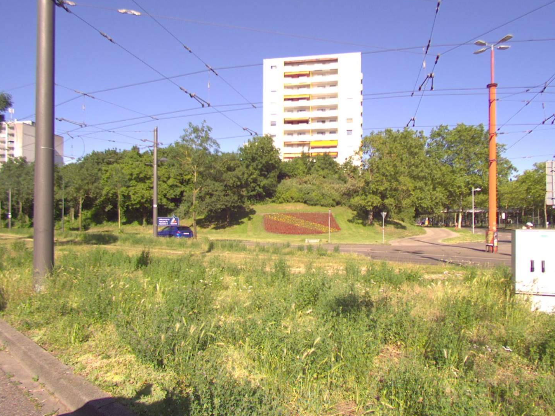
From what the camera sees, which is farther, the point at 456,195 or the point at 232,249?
the point at 456,195

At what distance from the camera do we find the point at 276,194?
54058mm

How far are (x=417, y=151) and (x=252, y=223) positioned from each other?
128 feet

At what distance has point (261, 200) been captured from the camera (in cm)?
5443

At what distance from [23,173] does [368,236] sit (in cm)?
4649

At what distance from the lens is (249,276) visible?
8.80 m

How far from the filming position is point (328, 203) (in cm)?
5269

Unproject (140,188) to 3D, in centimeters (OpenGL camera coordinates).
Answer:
(-1844, 253, -5263)

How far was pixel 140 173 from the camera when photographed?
2076 inches

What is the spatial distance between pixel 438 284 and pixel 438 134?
232 ft

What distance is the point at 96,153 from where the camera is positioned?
209ft

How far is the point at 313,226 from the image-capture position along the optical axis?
45.9m

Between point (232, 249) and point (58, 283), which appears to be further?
point (232, 249)

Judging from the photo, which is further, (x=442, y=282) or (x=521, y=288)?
(x=442, y=282)

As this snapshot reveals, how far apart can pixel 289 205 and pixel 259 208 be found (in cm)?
429

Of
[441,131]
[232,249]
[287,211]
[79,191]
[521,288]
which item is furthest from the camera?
[441,131]

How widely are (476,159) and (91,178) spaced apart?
6117 centimetres

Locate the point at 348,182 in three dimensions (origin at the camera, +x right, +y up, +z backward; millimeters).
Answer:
(10740, 3835, -58801)

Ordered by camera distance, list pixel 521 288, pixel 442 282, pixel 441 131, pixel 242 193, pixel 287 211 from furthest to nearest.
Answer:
pixel 441 131, pixel 242 193, pixel 287 211, pixel 442 282, pixel 521 288

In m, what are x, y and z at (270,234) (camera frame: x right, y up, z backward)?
(-0.79, -2.91, -42.76)

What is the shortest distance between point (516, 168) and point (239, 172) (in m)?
53.3

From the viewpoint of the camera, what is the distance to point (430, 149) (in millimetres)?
71818

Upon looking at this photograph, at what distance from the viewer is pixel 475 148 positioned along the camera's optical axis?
6810cm
